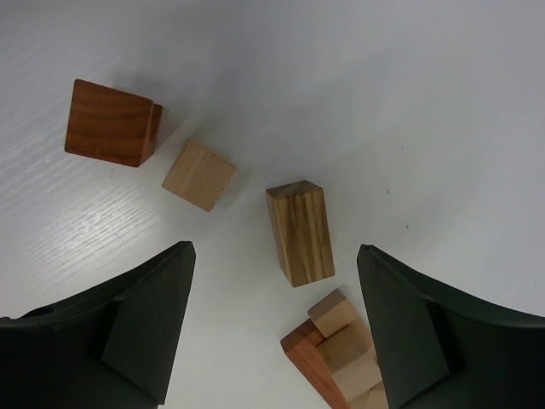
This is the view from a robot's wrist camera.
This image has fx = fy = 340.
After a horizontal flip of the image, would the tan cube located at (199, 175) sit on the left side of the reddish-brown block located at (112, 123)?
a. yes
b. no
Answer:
a
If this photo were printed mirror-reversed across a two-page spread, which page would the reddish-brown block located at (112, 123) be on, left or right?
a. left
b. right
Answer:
b
